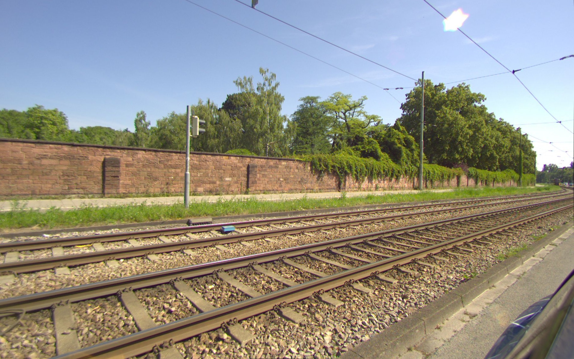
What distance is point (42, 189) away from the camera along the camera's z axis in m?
10.8

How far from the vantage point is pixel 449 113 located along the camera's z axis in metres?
41.0

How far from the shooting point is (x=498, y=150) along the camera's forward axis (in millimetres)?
56554

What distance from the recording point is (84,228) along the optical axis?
672cm

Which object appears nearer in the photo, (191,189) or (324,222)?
(324,222)

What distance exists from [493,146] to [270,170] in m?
49.4

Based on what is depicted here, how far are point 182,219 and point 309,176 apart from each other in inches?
484

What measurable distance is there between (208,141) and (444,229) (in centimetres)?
3823

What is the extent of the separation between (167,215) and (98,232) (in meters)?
1.74

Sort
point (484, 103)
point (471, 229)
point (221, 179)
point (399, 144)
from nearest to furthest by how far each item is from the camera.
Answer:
1. point (471, 229)
2. point (221, 179)
3. point (399, 144)
4. point (484, 103)

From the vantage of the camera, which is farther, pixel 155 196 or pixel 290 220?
pixel 155 196

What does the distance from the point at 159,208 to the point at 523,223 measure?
12075 millimetres

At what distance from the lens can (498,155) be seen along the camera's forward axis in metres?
55.9

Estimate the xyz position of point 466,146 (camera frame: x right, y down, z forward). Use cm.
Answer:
(2598, -407, 4200)

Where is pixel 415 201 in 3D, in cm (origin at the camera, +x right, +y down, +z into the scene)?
(732, 135, 1644)

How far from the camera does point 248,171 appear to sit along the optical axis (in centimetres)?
1631

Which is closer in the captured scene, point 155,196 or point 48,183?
point 48,183

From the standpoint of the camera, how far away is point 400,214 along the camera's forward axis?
12529 millimetres

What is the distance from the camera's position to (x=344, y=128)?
45211 millimetres

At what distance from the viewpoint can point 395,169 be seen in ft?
86.3

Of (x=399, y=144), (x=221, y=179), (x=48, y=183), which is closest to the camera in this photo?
(x=48, y=183)

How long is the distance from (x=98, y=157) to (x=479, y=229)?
13.8m

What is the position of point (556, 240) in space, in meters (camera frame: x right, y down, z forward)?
(6.85, 1.55, 7.45)
